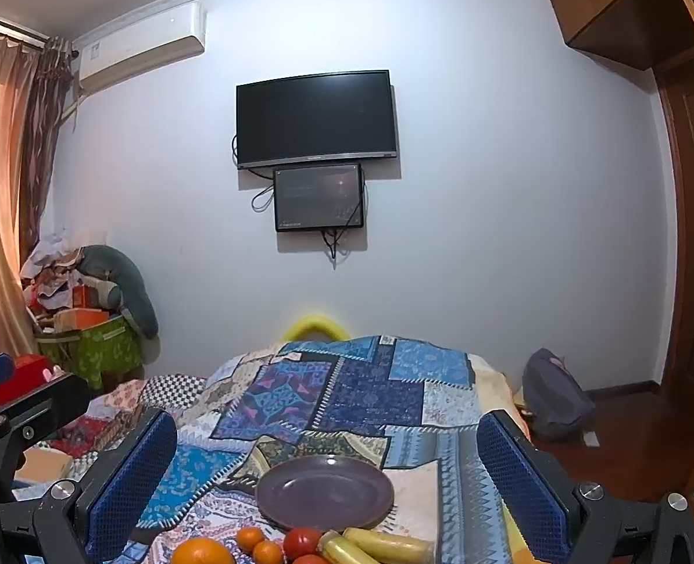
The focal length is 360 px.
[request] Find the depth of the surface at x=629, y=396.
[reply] about 63.8 inches
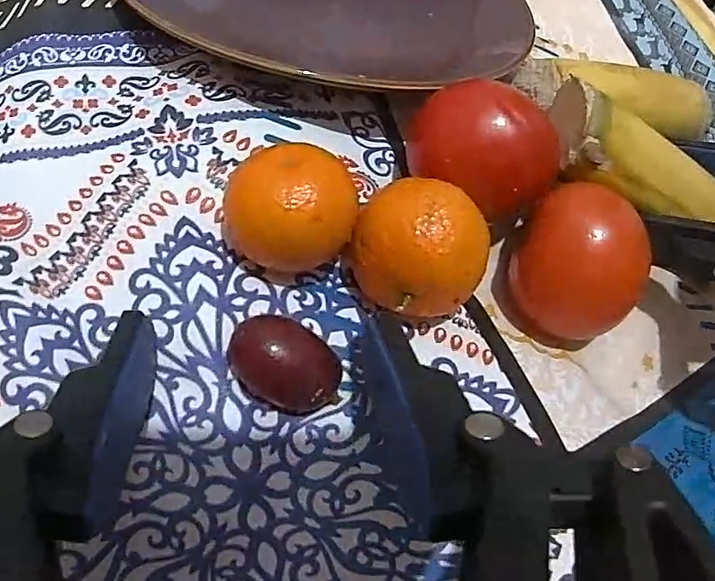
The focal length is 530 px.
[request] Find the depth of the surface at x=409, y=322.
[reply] about 5.7 inches
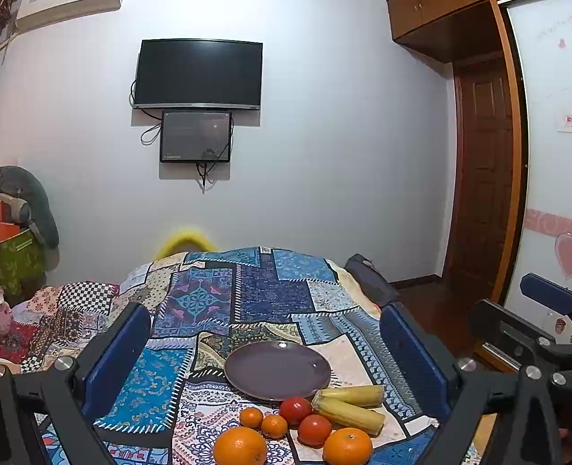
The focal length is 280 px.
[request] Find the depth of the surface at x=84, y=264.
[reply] about 54.7 inches
